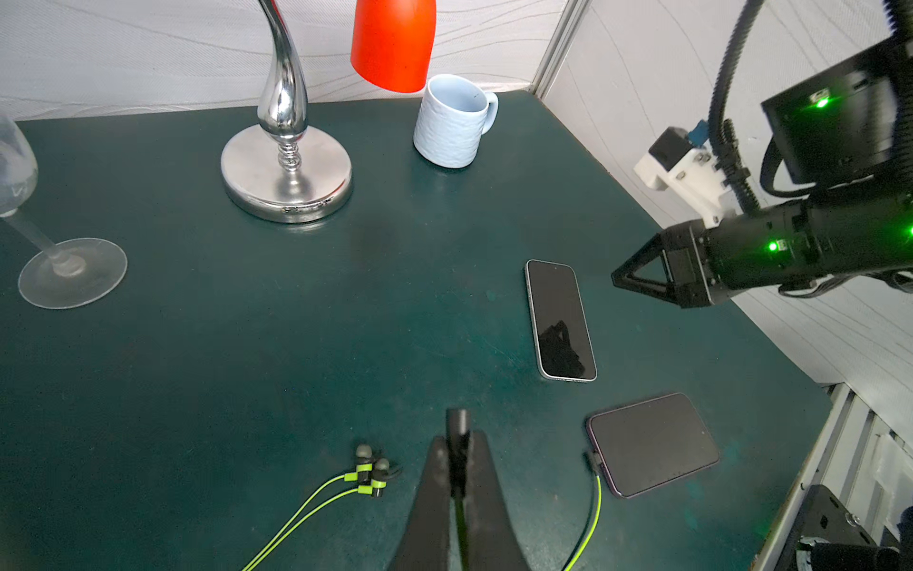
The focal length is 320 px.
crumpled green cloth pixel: Not in frame
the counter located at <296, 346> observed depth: 30 centimeters
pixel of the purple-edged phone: <653, 445>
